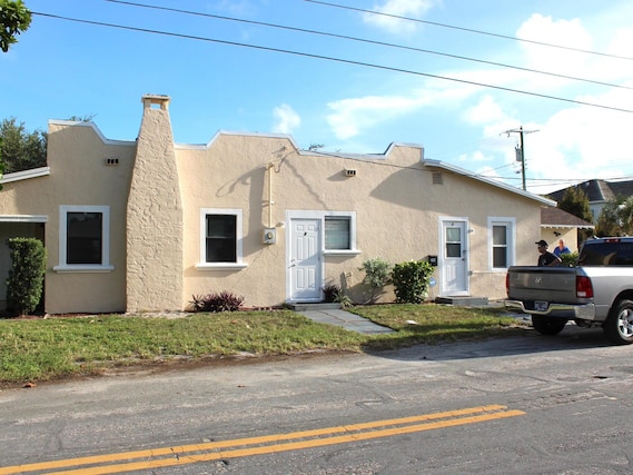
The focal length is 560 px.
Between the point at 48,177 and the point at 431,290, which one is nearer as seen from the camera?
the point at 48,177

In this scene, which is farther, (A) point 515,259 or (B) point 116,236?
(A) point 515,259

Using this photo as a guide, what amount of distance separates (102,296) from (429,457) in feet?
35.3

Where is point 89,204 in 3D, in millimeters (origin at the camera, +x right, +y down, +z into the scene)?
(-5438, -801, 13424)

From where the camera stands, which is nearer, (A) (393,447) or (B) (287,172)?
(A) (393,447)

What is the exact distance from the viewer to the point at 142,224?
13.2 meters

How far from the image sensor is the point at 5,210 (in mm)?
12885

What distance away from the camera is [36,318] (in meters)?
12.3

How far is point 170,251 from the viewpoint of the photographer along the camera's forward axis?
1339cm

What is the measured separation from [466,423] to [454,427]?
200mm

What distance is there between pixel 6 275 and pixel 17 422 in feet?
33.7

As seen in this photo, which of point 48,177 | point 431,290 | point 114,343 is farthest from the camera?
point 431,290

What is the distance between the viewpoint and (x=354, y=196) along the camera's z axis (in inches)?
608

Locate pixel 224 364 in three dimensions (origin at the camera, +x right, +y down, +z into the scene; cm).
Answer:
(-142, 195, 859)

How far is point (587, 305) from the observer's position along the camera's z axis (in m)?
9.31

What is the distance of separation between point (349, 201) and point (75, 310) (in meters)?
7.48

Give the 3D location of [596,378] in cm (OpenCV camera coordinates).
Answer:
(364, 184, 722)

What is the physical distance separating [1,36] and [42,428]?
5.92 metres

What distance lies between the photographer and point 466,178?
16.6 meters

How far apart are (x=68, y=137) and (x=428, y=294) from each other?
10.3 m

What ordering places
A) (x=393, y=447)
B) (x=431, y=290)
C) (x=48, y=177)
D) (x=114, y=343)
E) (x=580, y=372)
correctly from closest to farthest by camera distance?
(x=393, y=447), (x=580, y=372), (x=114, y=343), (x=48, y=177), (x=431, y=290)

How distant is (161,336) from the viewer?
9916mm

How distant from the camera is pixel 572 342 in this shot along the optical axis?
10239 mm
